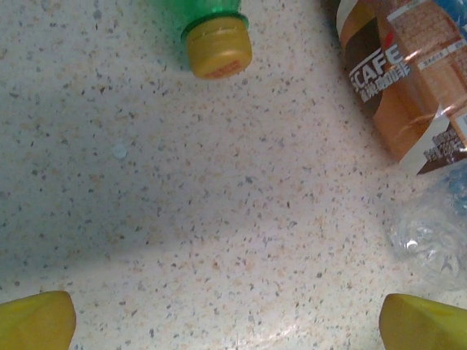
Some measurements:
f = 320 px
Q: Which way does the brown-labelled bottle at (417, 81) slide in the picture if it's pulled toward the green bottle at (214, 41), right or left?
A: Left
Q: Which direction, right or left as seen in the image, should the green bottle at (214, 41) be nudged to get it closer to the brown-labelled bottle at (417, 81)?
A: Right
